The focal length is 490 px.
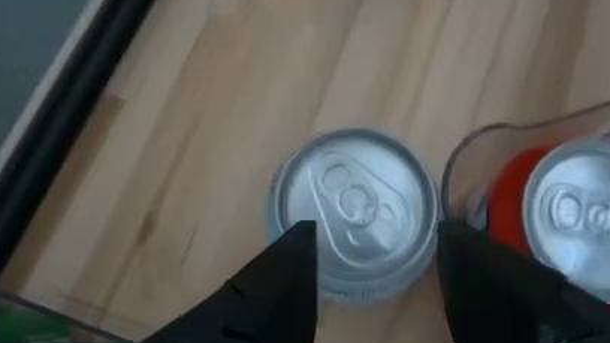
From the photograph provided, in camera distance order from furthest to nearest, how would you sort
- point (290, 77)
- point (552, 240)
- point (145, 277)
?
point (290, 77) → point (145, 277) → point (552, 240)

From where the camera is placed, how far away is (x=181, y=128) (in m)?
0.303

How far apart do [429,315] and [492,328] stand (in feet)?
0.674

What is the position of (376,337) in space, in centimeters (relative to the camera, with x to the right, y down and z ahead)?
(4.0, 9.2, 26.8)

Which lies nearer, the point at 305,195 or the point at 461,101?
the point at 305,195

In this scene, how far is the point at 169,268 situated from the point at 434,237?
174 millimetres

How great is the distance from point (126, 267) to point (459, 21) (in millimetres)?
258

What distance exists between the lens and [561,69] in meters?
0.302

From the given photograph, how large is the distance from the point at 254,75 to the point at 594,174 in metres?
0.208

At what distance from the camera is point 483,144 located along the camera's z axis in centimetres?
29.2

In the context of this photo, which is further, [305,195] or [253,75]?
[253,75]

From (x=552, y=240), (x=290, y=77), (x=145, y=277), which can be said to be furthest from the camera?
(x=290, y=77)

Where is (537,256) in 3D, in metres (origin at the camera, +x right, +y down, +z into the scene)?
(0.077, 0.028, 0.156)

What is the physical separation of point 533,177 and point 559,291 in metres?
0.103

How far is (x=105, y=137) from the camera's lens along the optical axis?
0.304m

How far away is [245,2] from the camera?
322 millimetres

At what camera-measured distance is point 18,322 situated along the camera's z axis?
0.231 m

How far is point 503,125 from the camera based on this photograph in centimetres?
29.4

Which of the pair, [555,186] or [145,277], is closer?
[555,186]

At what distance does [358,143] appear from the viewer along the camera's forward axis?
17.1 cm

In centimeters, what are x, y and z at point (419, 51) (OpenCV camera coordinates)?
(7.4, -7.8, 30.9)

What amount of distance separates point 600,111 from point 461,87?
89mm

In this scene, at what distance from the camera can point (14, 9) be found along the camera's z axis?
4.318ft
